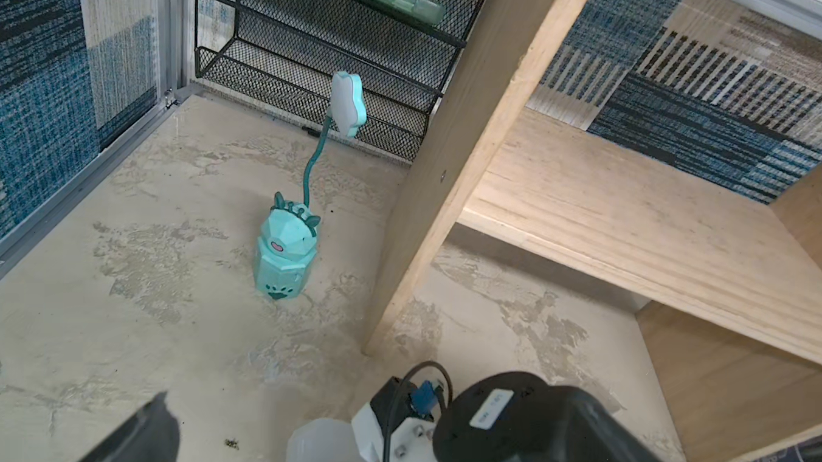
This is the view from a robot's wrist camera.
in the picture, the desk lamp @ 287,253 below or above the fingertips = above
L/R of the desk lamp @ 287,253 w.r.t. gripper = left
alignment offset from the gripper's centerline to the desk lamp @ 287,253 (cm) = 8.5 left / 14.1 down
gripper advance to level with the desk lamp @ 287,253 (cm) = 26.6
